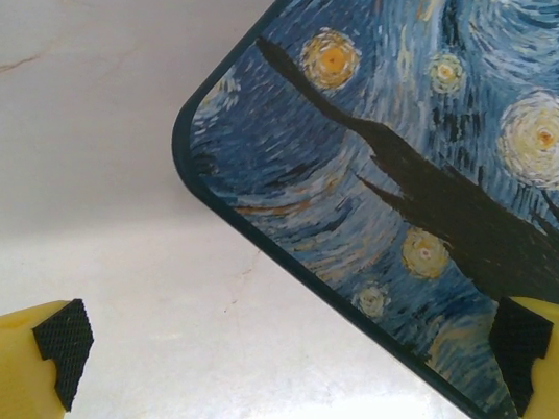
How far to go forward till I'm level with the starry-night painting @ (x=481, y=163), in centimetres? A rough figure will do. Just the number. 2
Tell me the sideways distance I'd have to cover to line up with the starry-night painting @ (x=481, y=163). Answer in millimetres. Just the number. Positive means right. 45
